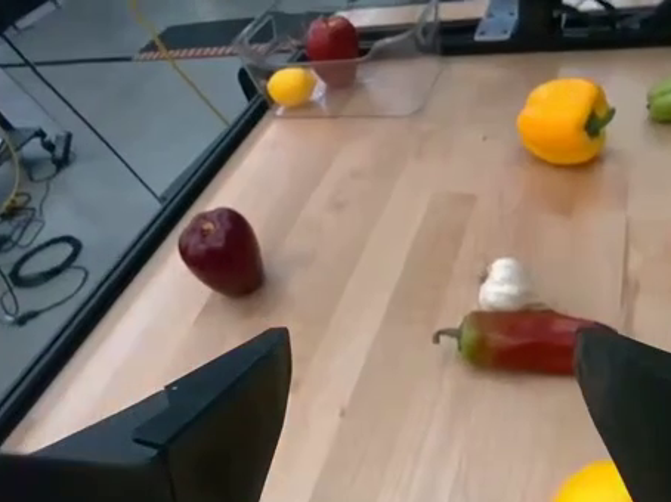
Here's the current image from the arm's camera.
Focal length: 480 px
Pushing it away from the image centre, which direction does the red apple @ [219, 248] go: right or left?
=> Left
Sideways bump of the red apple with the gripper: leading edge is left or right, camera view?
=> Left
